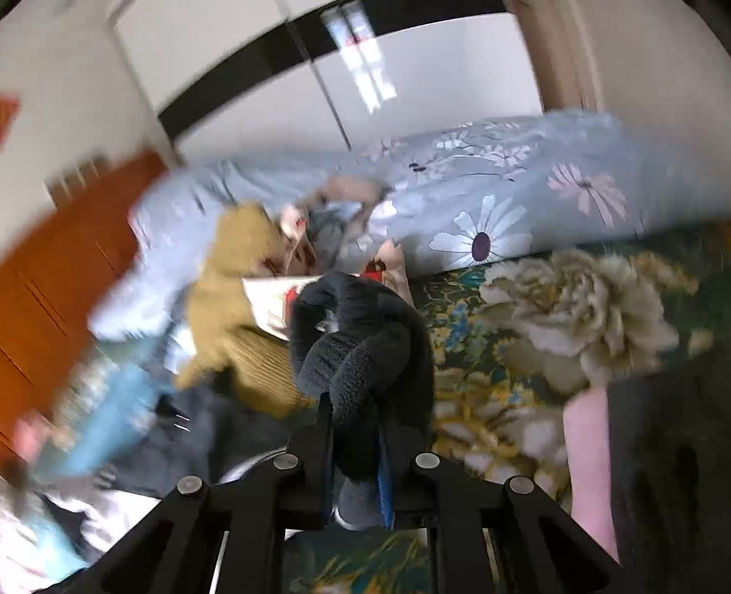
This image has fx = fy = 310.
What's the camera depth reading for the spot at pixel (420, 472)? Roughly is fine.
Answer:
The camera is 68 millimeters from the spot at pixel (420, 472).
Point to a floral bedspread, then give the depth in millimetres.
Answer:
(554, 319), 307 millimeters
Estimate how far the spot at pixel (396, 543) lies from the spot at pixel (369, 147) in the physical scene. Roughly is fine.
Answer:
1185 millimeters or so.
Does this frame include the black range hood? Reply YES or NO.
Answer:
NO
